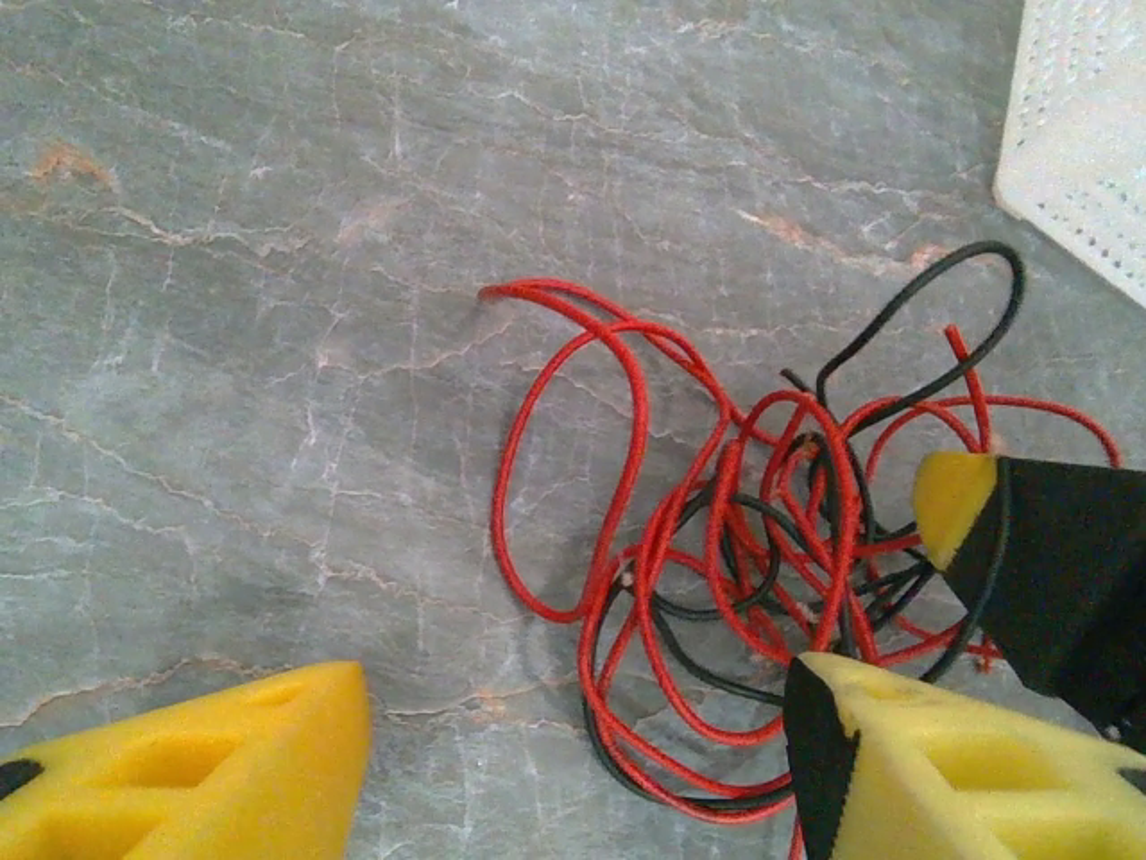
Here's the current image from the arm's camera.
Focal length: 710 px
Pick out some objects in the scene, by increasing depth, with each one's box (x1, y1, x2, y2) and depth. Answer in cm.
1. black cord: [920, 457, 1012, 683]; 17.8 cm
2. black cord: [582, 582, 791, 812]; 20.5 cm
3. black cord: [652, 484, 808, 622]; 22.0 cm
4. red cord: [480, 280, 1121, 822]; 23.3 cm
5. black cord: [808, 563, 924, 615]; 24.3 cm
6. white plastic basket: [996, 0, 1146, 305]; 29.8 cm

